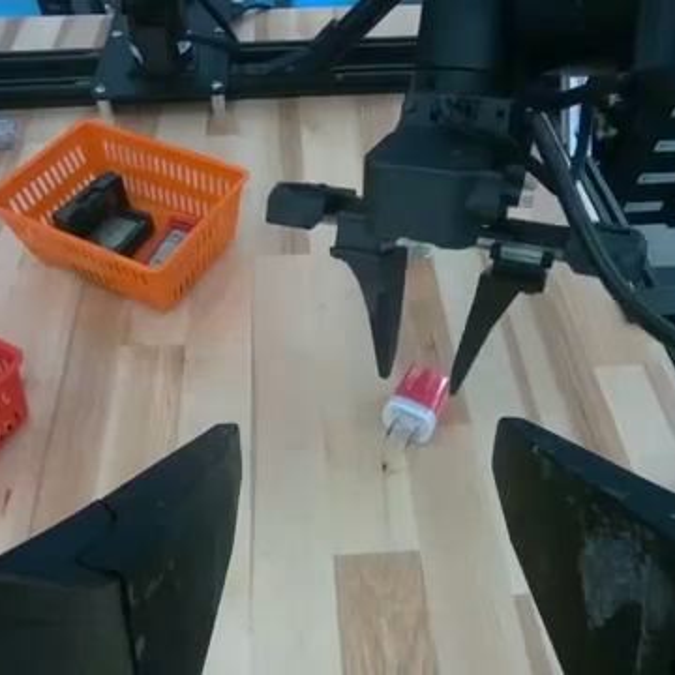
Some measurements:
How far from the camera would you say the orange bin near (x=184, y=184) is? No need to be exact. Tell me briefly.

The range from the camera to the orange bin near (x=184, y=184) is 46 cm.

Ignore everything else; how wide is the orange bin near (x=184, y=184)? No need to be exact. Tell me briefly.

In reality, the orange bin near (x=184, y=184) is 16 cm wide.

